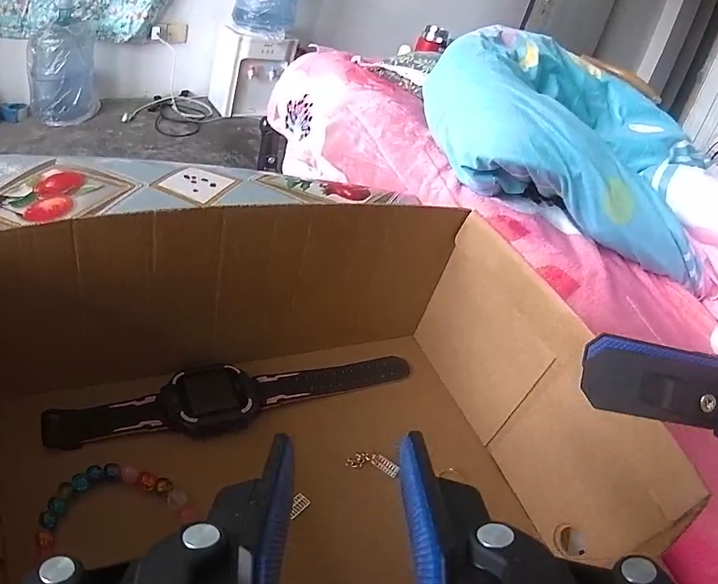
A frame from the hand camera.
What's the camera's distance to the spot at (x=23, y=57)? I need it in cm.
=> 140.2
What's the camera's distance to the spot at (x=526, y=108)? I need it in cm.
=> 43.8
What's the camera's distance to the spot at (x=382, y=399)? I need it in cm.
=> 30.3
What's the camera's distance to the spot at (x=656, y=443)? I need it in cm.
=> 18.4
